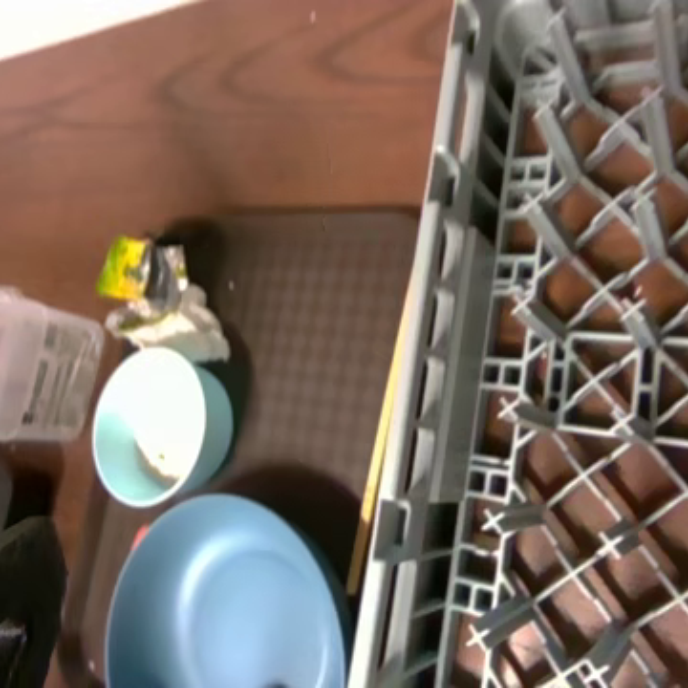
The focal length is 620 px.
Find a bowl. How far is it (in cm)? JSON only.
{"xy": [161, 408], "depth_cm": 50.4}
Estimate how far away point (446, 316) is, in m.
0.356
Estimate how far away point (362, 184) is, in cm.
48.3
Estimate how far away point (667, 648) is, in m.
0.325
